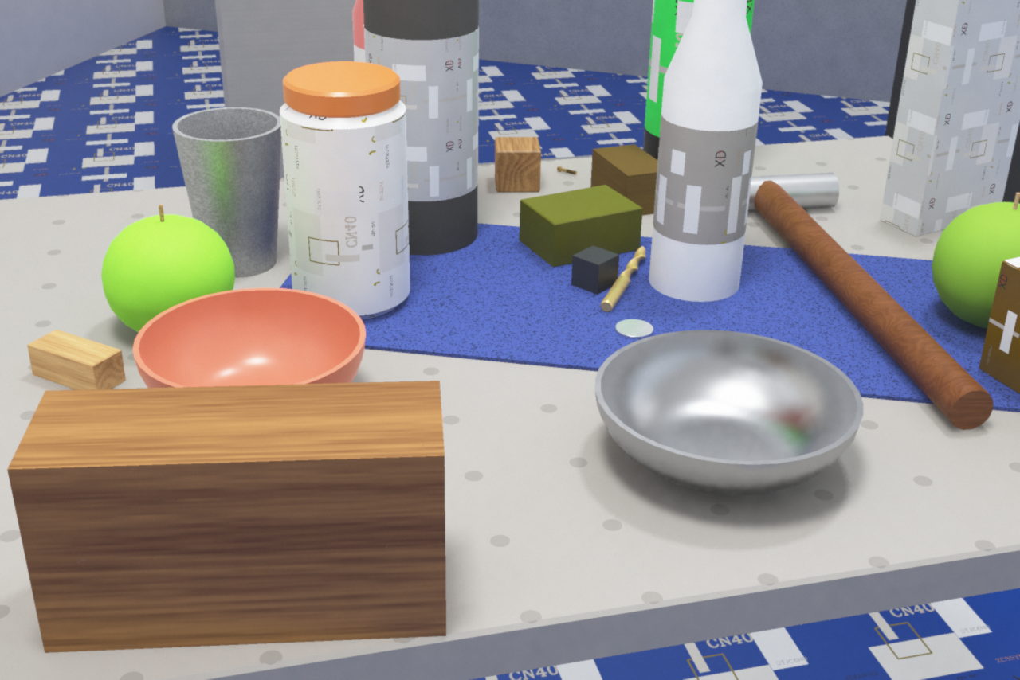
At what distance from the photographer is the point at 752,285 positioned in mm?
839

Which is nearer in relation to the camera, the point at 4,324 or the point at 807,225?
the point at 4,324

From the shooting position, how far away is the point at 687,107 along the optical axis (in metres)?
0.76

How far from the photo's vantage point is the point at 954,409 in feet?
2.22

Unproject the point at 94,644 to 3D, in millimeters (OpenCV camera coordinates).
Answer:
(-171, 126, 519)

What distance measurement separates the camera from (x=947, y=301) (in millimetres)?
777

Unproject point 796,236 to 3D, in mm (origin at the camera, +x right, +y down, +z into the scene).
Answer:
(199, -72, 873)

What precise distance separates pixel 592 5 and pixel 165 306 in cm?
342.5

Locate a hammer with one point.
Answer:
(867, 294)

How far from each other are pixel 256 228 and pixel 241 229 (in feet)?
0.03

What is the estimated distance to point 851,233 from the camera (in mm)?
926

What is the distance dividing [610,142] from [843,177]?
8.023 ft

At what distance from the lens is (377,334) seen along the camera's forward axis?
0.77 metres

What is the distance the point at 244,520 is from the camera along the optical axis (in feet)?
1.63

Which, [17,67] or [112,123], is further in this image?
[17,67]

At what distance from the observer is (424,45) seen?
80.4 cm

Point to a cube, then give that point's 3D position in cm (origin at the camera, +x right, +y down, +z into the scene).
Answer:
[517, 164], at (0.6, -13.6, 97.7)

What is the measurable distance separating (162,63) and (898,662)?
125.61 inches

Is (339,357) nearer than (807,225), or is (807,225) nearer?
(339,357)
